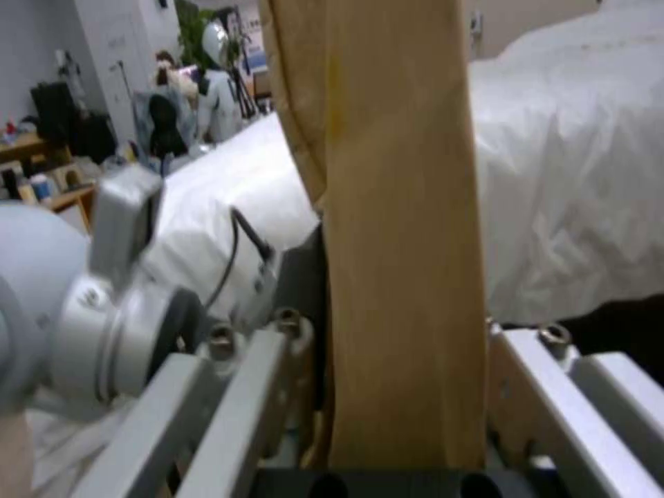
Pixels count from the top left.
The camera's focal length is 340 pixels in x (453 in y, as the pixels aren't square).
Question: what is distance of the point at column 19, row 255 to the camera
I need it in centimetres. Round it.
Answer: 20

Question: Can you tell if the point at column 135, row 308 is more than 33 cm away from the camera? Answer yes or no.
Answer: no

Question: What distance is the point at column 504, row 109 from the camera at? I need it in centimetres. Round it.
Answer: 48

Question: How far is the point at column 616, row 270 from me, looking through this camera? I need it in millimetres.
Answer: 442

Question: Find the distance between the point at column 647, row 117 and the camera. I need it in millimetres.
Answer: 420

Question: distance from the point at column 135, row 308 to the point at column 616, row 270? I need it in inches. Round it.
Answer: 22

